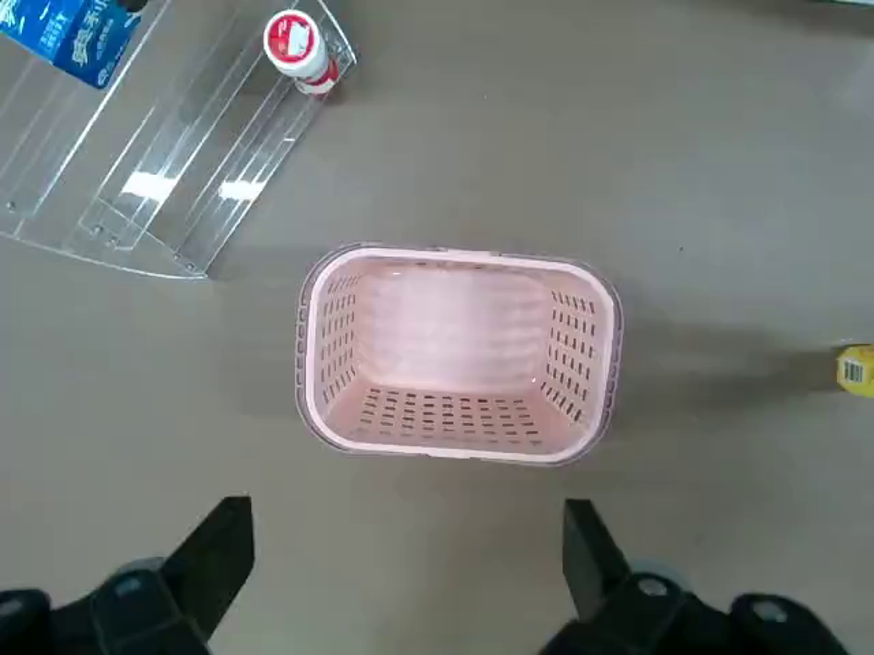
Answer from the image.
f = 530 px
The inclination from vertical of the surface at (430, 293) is 88 degrees.
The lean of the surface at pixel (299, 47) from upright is 86 degrees.
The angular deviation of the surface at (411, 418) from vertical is 5 degrees.
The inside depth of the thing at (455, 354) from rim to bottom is 6.7 in.
